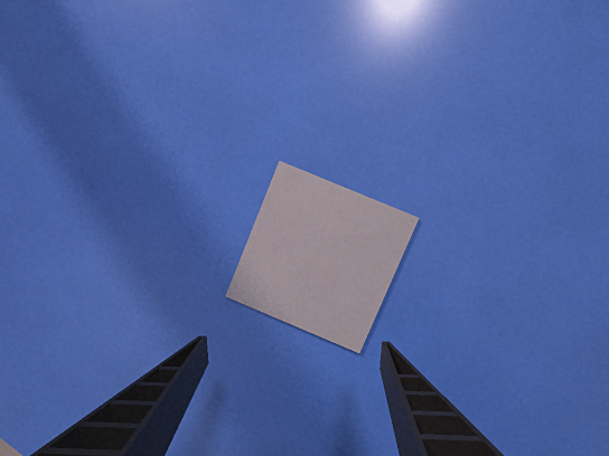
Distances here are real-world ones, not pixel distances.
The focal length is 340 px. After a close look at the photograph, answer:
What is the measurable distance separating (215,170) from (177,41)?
0.254ft

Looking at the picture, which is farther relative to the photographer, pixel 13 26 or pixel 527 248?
pixel 13 26

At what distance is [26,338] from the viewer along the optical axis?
0.220 metres

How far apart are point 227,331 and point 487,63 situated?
0.215 m

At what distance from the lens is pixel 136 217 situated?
21.1cm

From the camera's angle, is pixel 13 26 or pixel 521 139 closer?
pixel 521 139

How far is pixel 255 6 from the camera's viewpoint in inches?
7.94

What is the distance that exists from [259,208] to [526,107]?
0.160 m

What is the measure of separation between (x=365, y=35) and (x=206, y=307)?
18.4cm

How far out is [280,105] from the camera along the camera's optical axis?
0.202 metres

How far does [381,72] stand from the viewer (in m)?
0.196

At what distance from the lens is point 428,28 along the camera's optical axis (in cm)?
19.4

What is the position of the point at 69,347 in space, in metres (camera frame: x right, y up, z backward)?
(-0.148, -0.076, -0.217)

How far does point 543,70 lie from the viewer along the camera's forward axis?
18.9cm

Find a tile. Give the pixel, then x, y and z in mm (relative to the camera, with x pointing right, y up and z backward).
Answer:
(320, 256), at (9, -17, -199)

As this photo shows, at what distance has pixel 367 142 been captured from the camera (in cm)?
19.8

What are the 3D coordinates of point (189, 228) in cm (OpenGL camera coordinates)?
(-6.9, -0.1, -20.8)
